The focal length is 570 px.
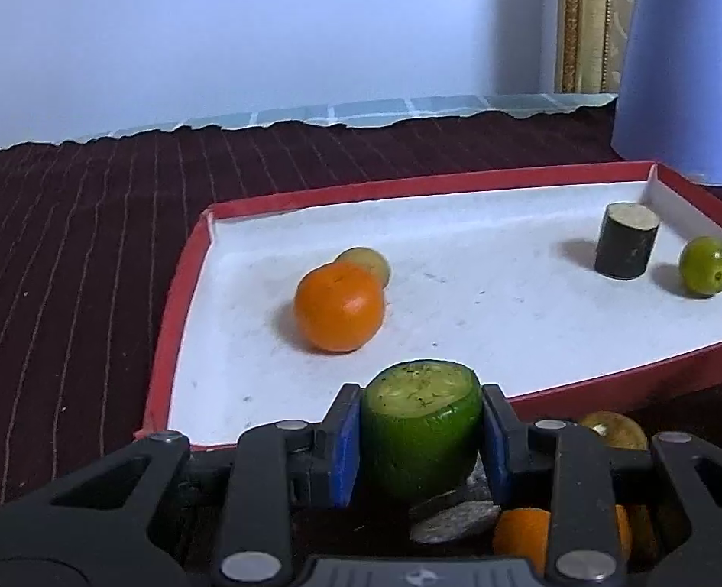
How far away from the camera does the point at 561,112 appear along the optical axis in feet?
1.839

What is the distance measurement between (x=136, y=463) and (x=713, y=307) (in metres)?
0.294

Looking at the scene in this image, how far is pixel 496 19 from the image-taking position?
0.793 metres

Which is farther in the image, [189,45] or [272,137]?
[189,45]

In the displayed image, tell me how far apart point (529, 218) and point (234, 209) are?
18.9cm

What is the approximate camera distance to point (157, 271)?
345mm

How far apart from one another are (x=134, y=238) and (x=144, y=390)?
0.533ft

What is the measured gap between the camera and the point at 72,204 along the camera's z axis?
44.1 cm

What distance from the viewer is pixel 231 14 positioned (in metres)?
0.804

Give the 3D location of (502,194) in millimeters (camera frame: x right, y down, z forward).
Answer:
(91, -64, 359)

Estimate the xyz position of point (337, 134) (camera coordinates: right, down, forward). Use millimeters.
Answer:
(-24, -153, 537)

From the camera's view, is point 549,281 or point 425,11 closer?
point 549,281

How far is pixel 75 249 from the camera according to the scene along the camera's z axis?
0.376m

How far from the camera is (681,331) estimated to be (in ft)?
0.849

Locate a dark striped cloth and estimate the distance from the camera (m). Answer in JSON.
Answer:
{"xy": [21, 273], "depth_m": 0.351}

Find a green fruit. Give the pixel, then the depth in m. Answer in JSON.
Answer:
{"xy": [707, 267], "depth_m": 0.267}

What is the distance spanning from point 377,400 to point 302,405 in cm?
11.0

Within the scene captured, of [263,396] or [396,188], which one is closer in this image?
[263,396]

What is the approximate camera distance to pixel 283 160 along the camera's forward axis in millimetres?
488

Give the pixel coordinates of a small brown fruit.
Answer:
(367, 261)
